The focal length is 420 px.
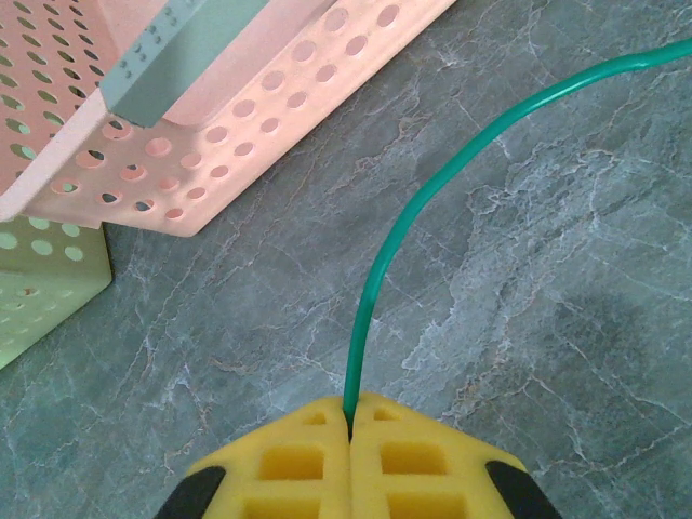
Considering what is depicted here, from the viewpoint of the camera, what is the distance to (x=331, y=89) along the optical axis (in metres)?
0.165

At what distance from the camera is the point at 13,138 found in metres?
0.160

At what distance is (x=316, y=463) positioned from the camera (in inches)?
2.84

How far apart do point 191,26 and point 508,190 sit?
0.352 feet

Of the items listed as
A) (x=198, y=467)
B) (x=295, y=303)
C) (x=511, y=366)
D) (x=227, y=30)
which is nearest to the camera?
(x=198, y=467)

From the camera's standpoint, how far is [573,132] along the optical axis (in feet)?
0.447

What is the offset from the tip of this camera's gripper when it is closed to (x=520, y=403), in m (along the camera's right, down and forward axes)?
(0.053, 0.011, 0.038)

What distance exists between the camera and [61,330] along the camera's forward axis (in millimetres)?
253

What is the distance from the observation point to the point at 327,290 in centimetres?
17.0

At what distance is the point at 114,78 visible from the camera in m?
0.114

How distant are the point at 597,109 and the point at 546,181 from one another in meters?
0.027

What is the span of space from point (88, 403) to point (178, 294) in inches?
3.46

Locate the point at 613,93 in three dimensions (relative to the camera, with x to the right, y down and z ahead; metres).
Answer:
(0.083, -0.051, 0.133)

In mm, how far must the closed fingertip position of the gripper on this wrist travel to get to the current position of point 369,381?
64

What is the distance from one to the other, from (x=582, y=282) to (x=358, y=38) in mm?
112

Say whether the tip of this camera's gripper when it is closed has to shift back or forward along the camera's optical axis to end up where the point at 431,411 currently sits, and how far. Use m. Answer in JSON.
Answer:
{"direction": "forward", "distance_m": 0.050}

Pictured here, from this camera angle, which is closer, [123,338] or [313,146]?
[313,146]

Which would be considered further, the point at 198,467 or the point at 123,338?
the point at 123,338

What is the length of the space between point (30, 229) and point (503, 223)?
215 mm

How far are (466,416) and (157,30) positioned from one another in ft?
0.475

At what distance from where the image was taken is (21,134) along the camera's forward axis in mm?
165

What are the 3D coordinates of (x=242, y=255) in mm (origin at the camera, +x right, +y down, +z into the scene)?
(-49, 0, 194)

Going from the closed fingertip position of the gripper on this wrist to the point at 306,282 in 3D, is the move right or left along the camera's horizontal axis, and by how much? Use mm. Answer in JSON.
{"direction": "left", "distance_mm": 19}

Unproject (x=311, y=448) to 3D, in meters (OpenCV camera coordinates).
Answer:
(-0.007, 0.033, 0.071)

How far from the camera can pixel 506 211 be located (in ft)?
0.467

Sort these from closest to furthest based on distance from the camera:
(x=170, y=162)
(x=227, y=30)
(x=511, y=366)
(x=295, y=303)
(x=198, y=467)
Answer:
(x=198, y=467)
(x=227, y=30)
(x=511, y=366)
(x=170, y=162)
(x=295, y=303)

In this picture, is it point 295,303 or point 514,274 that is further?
point 295,303
